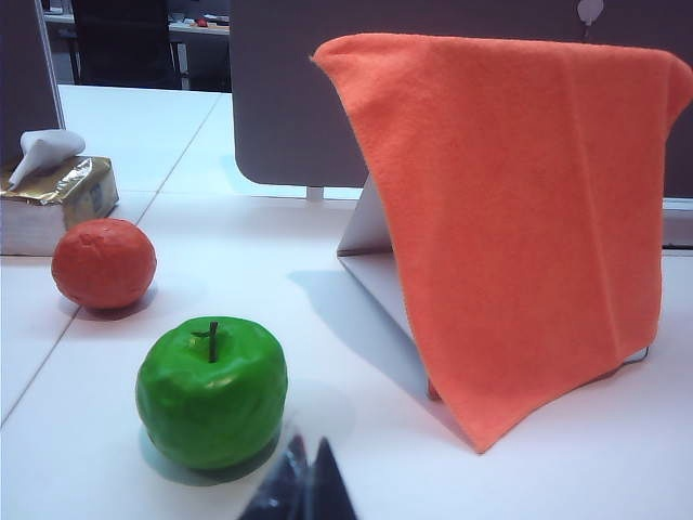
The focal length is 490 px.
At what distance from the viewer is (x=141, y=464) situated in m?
0.28

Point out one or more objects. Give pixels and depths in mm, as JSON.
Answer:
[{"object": "green apple", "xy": [212, 393], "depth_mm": 243}, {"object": "orange fruit", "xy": [104, 263], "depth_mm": 362}, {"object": "cloth", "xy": [520, 217], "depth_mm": 326}, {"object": "tissue box", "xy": [60, 196], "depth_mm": 451}]

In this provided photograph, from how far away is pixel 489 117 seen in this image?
1.018 ft

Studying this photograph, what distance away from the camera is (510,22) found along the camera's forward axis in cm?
56.8

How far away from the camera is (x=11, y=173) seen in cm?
46.4

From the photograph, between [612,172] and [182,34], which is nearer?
[612,172]

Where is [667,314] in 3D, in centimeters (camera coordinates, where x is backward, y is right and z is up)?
(-46.8, 29.5, -5.0)

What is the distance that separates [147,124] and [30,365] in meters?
0.69

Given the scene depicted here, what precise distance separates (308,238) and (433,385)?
27.9cm

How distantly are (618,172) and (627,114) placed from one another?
0.04 metres

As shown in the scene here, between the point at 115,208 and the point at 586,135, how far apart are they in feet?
1.63

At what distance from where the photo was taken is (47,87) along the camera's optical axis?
0.55 meters

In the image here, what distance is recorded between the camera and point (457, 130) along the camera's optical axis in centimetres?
30.3

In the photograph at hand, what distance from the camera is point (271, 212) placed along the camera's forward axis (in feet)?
1.98

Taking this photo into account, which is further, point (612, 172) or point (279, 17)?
point (279, 17)

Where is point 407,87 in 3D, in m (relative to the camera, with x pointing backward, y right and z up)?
(-0.293, 0.031, 0.104)

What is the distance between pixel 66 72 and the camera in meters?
2.94

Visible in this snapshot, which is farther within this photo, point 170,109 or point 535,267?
point 170,109
